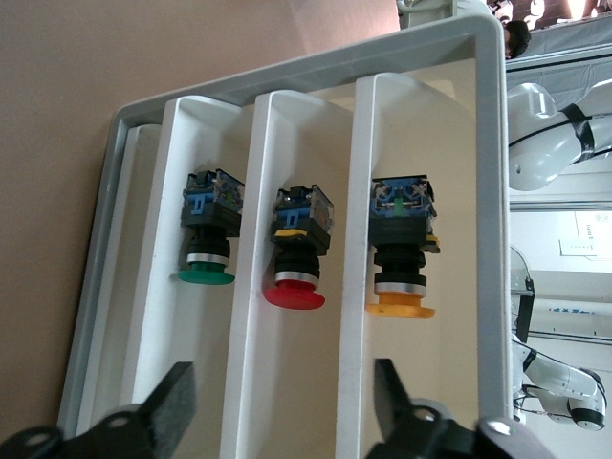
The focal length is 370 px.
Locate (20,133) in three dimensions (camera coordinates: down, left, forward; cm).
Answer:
(-6.7, 19.3, 24.5)

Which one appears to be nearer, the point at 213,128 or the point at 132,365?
the point at 132,365

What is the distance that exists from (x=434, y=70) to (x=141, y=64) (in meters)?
0.26

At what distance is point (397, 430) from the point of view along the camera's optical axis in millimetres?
102

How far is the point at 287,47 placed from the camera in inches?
21.77

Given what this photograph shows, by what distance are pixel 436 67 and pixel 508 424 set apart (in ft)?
0.58

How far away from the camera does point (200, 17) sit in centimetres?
39.4

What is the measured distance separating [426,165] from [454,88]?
0.218 feet

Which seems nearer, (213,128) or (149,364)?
(149,364)

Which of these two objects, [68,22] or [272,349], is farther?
[68,22]

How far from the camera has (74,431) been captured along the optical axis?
26.3 centimetres

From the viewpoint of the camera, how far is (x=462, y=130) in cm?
24.9

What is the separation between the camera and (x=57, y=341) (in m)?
0.27

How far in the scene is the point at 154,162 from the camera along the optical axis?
28.8 centimetres

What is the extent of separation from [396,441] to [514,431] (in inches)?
1.31

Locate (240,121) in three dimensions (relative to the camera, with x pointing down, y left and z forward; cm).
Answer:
(-8.2, 5.0, 27.1)

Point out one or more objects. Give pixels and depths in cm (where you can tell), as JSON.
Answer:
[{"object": "drawer", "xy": [451, 172]}, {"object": "red button", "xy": [297, 252], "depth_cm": 23.4}]

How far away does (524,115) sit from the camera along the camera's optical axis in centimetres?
65.6
